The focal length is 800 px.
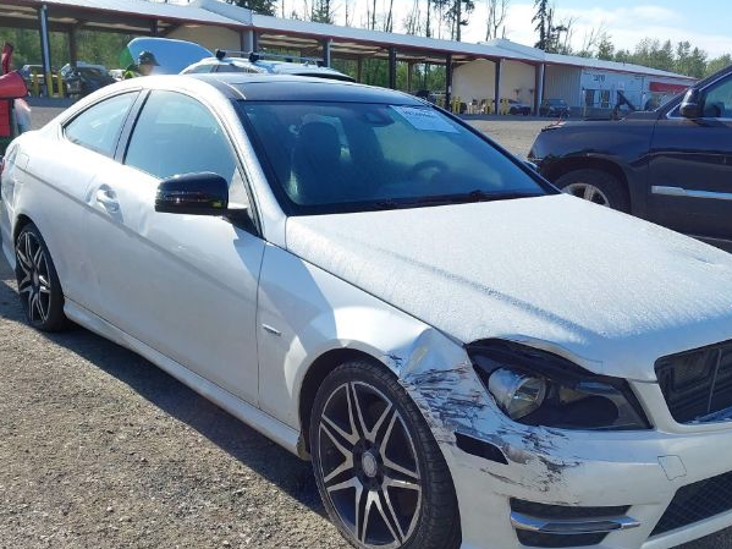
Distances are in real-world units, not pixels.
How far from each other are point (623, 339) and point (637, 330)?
0.07 metres

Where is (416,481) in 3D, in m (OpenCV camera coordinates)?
(0.16, 0.65, 2.48)

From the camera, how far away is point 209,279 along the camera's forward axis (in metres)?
3.30

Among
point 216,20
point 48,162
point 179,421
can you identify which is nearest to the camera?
point 179,421

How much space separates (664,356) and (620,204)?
5151mm

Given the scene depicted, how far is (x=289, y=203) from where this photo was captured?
3.17 metres

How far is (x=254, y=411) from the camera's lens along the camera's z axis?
3.19 metres

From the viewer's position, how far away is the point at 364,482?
8.90 feet

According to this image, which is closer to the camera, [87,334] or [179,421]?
[179,421]

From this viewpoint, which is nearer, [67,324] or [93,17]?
[67,324]

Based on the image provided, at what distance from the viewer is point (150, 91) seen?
14.0 ft

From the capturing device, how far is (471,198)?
12.0 feet

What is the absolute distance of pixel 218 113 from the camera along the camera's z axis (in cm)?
365

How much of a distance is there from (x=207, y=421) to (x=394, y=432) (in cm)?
155

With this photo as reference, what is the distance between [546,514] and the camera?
227cm

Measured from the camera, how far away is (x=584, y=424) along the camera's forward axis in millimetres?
2272

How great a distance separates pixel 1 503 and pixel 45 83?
33.9 metres

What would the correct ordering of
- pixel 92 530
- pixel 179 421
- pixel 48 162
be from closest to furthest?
pixel 92 530
pixel 179 421
pixel 48 162

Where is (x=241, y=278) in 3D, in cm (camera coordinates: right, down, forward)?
(-48, 2, 314)

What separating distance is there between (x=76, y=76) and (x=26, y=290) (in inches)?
1199

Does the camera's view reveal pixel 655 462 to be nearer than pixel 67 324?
Yes

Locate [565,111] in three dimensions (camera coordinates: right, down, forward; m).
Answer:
(11.92, -9.71, 47.77)

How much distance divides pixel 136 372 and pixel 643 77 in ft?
196
